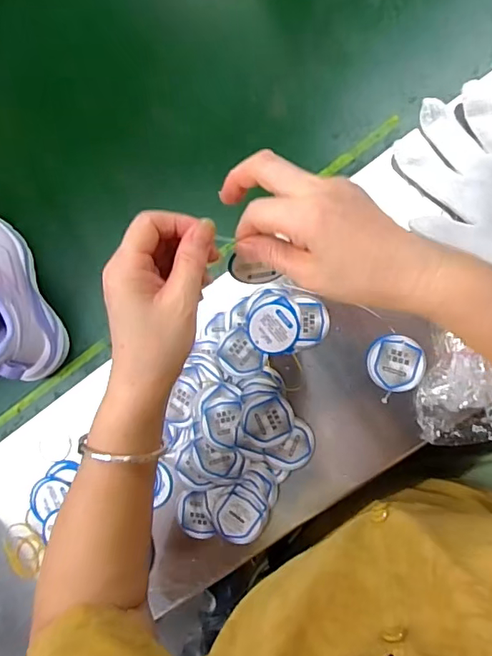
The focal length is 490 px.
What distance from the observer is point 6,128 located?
546mm

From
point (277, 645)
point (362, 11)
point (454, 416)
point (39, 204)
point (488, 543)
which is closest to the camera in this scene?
point (277, 645)

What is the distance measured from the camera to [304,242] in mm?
290

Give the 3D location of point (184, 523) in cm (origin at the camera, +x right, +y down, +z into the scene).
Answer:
(-5.8, 18.6, 46.5)

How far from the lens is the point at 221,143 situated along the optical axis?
520mm

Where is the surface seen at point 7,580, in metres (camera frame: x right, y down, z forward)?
(-0.235, 0.250, 0.483)

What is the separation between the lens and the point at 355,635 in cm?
29.7

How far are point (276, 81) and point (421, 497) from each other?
1.473 feet

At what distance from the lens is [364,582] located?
1.065 ft

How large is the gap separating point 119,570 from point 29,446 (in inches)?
8.20

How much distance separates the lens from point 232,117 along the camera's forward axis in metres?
0.520

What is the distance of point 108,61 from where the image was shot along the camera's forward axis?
53.7cm

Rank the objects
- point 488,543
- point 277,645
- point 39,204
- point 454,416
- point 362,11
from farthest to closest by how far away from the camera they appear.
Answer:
point 39,204
point 362,11
point 454,416
point 488,543
point 277,645

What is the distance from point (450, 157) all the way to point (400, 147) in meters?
0.044

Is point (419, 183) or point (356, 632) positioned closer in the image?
point (356, 632)

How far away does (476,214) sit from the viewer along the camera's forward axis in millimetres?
431

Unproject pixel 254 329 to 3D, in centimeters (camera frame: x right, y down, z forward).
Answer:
(0.8, 0.2, 46.4)

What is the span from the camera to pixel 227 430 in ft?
1.480

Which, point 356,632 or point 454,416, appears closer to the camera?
point 356,632

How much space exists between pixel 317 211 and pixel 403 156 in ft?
0.697

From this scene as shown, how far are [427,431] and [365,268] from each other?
0.204 metres

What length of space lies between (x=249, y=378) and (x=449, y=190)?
246mm

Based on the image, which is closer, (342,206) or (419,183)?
(342,206)
